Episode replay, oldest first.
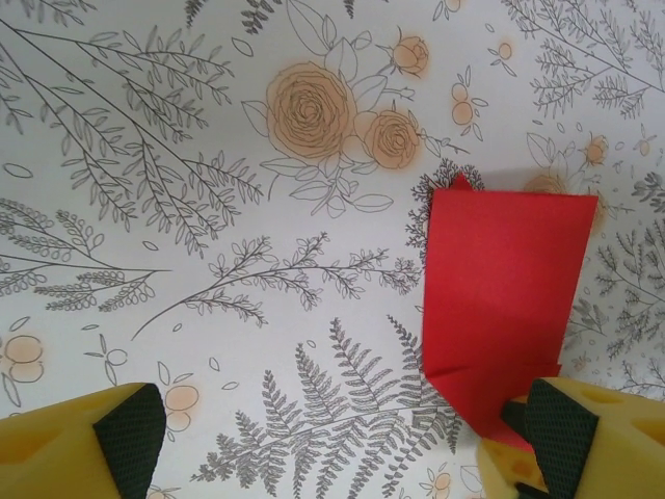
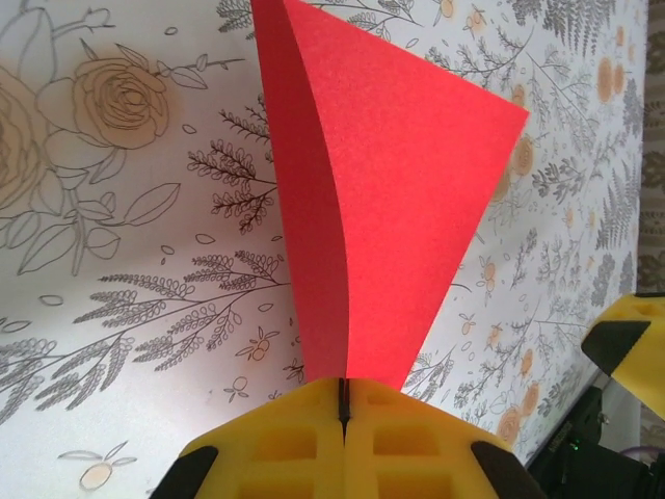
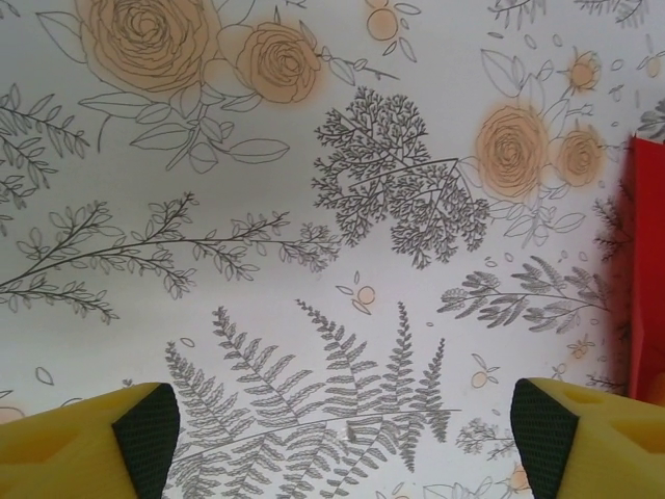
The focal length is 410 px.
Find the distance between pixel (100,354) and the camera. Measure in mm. 130 mm
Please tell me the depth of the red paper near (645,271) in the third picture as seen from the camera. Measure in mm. 206 mm
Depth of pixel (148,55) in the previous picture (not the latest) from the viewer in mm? 123 mm
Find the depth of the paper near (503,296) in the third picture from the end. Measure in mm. 224 mm
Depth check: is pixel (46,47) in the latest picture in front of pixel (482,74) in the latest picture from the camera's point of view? yep
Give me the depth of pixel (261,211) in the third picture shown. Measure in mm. 142 mm
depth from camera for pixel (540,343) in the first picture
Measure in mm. 241 mm
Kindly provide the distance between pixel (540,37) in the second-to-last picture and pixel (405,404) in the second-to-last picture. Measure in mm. 307 mm
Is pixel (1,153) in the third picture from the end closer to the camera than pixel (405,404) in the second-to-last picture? nope
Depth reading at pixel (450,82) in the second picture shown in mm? 97 mm
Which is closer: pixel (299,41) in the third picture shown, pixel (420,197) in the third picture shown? pixel (299,41) in the third picture shown
